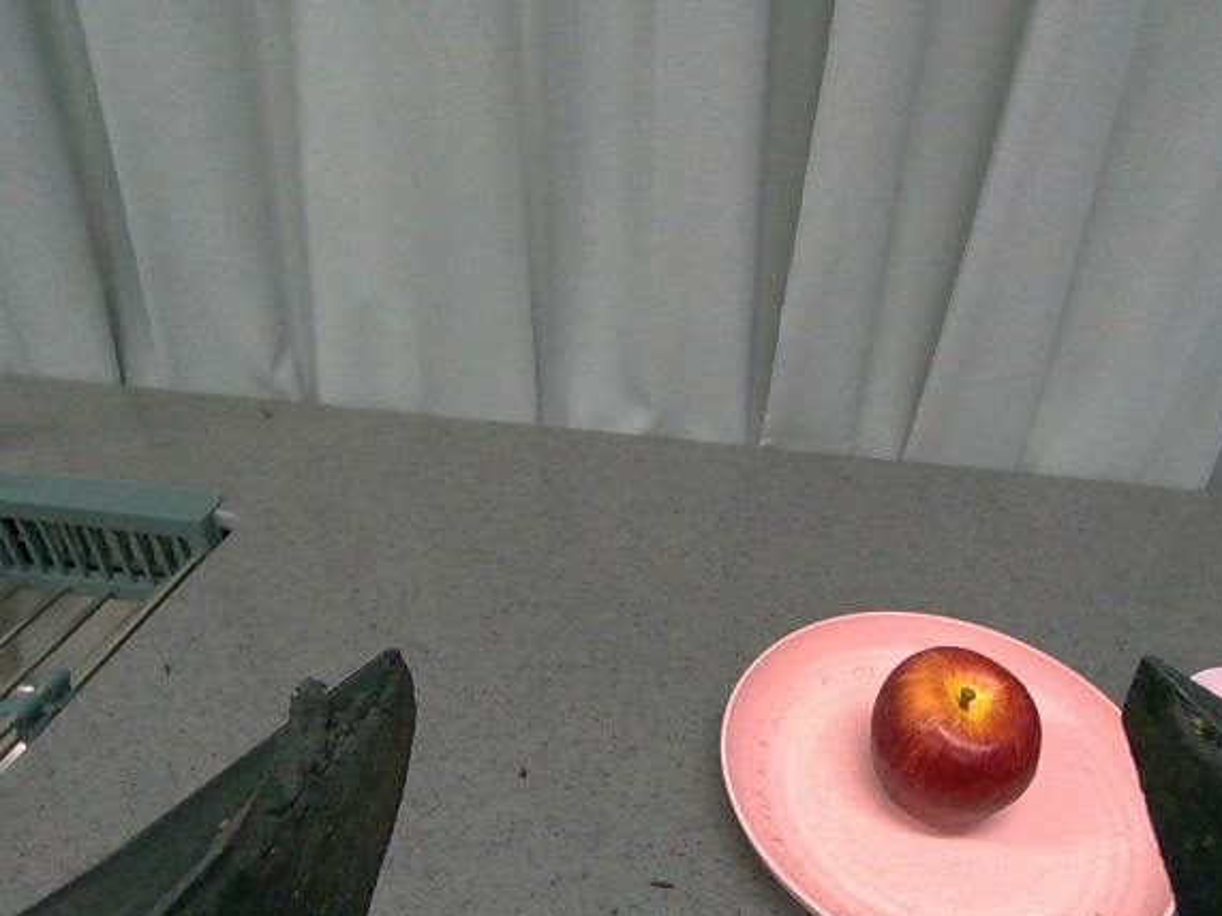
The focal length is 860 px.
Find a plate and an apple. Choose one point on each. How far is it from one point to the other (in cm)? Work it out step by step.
Plate: pixel (1049, 893), depth ~ 39.4 cm
Apple: pixel (953, 718), depth ~ 38.8 cm
Gap in the image plane ~ 9.6 cm
Depth gap = 39.4 - 38.8 = 0.6 cm
Distance = sqrt(gap in the image plane**2 + depth gap**2) = sqrt(9.6**2 + 0.6**2) = 9.6 cm
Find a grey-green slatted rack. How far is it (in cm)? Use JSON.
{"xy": [97, 551], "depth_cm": 65.3}
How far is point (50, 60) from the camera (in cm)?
65.5
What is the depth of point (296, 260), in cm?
72.3
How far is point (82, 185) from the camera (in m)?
0.712
